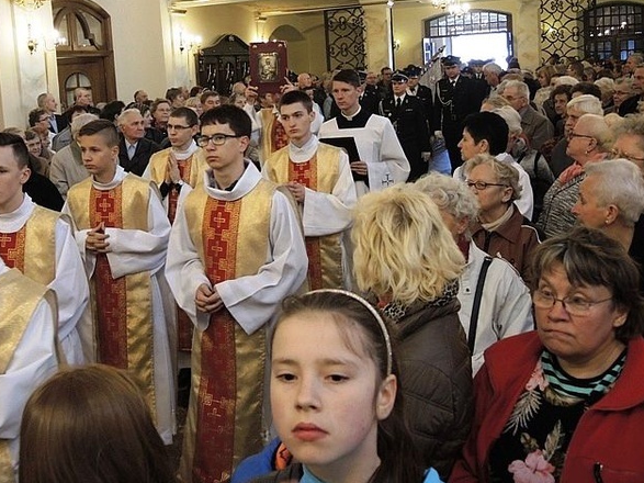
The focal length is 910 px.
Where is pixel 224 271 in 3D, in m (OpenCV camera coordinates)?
(-0.52, 0.16, 4.85)

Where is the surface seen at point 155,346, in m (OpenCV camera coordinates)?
(-1.02, 0.64, 5.58)

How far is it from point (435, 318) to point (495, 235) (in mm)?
1763

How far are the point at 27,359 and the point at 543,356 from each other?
1.74 m

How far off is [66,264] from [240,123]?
1.15 metres

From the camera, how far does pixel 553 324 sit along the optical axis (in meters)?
2.59

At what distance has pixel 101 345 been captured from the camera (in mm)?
5586

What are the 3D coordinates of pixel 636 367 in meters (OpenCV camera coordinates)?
(0.86, 0.34, 2.52)

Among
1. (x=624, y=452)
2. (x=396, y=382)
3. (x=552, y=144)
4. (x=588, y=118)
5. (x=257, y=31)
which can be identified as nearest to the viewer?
(x=396, y=382)

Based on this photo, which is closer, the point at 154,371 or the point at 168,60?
the point at 154,371

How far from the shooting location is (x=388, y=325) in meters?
1.88

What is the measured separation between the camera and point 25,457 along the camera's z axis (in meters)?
1.88

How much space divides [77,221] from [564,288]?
148 inches

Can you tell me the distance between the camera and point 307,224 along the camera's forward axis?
5973 mm

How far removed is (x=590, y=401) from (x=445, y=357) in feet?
1.42

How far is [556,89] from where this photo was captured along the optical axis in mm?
9115

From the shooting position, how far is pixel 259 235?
189 inches

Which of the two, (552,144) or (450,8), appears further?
(450,8)

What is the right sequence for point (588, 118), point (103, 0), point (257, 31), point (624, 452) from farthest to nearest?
point (257, 31) > point (103, 0) > point (588, 118) > point (624, 452)

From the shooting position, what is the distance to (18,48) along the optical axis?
556 inches

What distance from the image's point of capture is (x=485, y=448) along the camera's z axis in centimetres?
264

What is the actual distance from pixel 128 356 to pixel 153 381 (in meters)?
0.21
